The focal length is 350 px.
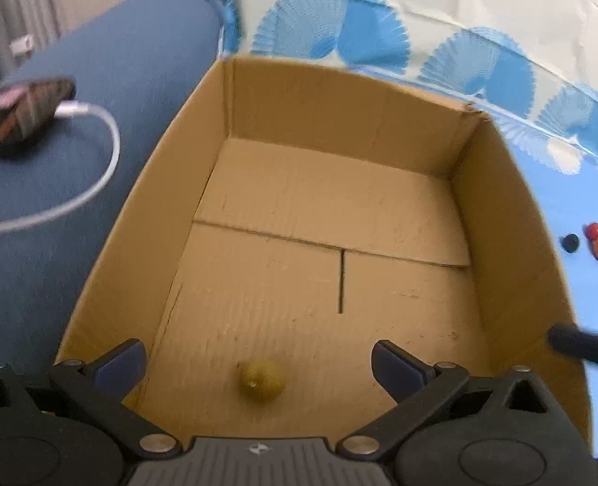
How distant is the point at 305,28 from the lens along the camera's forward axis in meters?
0.509

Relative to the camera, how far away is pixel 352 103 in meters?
0.335

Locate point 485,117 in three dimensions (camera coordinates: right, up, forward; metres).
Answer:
(0.200, 0.133, 0.311)

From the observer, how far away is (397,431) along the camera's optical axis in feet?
0.211

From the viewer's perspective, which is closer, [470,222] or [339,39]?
[470,222]

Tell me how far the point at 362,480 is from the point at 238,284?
230 mm

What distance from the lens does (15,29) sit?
15.77 inches

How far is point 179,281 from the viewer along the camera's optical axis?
26.3cm

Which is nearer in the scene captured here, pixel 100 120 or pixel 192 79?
pixel 100 120

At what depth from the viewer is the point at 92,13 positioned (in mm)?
626

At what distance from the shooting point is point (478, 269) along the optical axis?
11.88 inches

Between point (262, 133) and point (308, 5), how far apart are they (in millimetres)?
302

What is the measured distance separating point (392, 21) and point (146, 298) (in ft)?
1.885

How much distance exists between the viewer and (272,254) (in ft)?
0.965

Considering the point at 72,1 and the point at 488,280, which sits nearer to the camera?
the point at 488,280

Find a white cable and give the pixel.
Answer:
[88,194]

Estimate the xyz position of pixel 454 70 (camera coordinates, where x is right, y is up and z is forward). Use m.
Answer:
(0.298, 0.321, 0.543)

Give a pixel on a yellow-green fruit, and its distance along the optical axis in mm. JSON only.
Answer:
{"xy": [260, 381], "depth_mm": 215}

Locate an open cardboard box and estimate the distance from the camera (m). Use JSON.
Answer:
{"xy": [141, 199], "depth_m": 0.188}

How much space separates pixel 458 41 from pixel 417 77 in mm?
113

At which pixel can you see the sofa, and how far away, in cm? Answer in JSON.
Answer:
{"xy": [15, 265], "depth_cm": 13.4}
